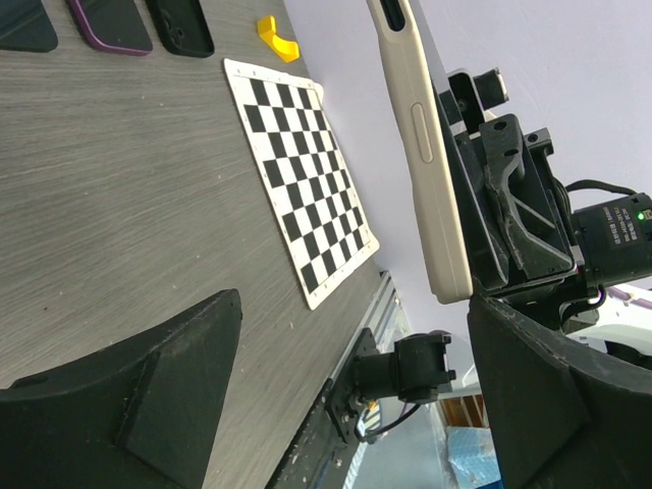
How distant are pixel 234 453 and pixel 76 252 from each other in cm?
22.3

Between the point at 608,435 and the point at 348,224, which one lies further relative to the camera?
the point at 348,224

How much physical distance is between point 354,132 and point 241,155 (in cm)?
36.2

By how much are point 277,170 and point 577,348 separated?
0.541 metres

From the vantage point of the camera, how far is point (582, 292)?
1.053 ft

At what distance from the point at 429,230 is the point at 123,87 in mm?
354

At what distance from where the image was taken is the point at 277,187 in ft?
1.940

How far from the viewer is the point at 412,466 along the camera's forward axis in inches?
30.50

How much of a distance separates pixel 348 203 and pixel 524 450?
0.733m

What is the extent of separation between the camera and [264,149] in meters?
0.584

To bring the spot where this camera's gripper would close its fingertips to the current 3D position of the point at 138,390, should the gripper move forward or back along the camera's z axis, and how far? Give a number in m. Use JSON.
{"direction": "back", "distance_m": 0.067}

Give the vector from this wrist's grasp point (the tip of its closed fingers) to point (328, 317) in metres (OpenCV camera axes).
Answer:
(-0.004, 0.086, 0.485)

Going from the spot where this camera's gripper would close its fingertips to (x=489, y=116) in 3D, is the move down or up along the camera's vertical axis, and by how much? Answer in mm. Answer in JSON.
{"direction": "up", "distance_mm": 105}

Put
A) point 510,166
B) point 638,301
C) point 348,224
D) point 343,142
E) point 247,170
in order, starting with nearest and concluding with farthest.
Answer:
point 510,166 → point 638,301 → point 247,170 → point 348,224 → point 343,142

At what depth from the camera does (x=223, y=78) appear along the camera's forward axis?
1.778 feet

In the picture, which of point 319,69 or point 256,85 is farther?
point 319,69

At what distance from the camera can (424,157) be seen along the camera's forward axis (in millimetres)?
144

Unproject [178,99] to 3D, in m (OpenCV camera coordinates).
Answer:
(-0.149, -0.148, 0.459)

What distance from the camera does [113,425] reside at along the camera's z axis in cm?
7.5

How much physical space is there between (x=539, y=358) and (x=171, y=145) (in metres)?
0.412

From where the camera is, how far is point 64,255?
31.1 centimetres

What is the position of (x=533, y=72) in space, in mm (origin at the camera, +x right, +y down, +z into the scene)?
(348, -288, 708)

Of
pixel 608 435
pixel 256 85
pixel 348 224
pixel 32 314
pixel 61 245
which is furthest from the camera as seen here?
pixel 348 224

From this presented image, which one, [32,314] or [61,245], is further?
[61,245]

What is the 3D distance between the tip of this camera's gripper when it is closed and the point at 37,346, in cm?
23.2

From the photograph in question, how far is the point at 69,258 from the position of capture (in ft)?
1.033

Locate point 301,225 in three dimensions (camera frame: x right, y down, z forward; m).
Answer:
(-0.034, -0.026, 0.624)
